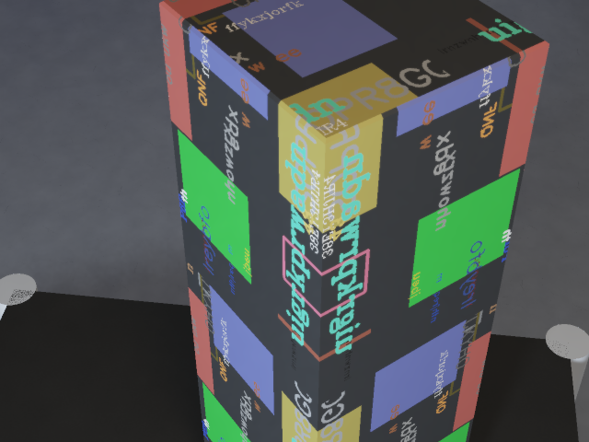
[request] Work out how far the spot at pixel (40, 297) is from the spot at pixel (205, 249).
a: 0.187 metres b: 0.098 metres
[reply] a
[request] Work out how far the spot at pixel (115, 211) is from the spot at pixel (409, 360).
a: 1.868 metres b: 0.938 metres
[reply] a
[request] Work out how far the spot at pixel (477, 416) is from the spot at pixel (319, 131).
a: 0.048 metres b: 0.105 metres c: 0.230 metres
[reply] c
[request] Tell me the distance between the camera and the spot at pixel (205, 249).
a: 0.461 metres b: 0.292 metres
[reply] b
[request] How far back from the lens is the spot at pixel (409, 360)?
a: 0.285 metres b: 0.613 metres
[reply] a
